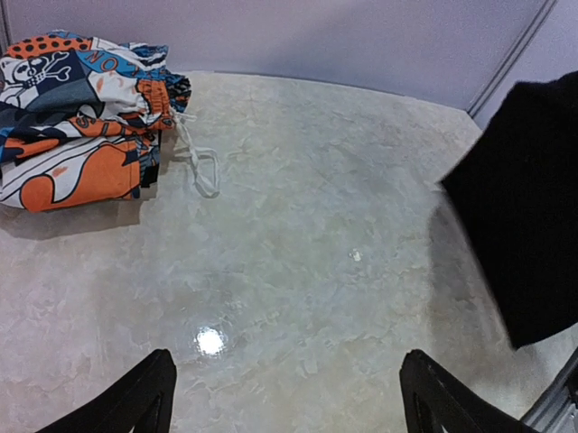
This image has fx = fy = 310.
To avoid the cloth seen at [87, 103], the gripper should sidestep right.
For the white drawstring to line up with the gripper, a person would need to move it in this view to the right.
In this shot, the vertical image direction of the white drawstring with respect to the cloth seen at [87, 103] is down.
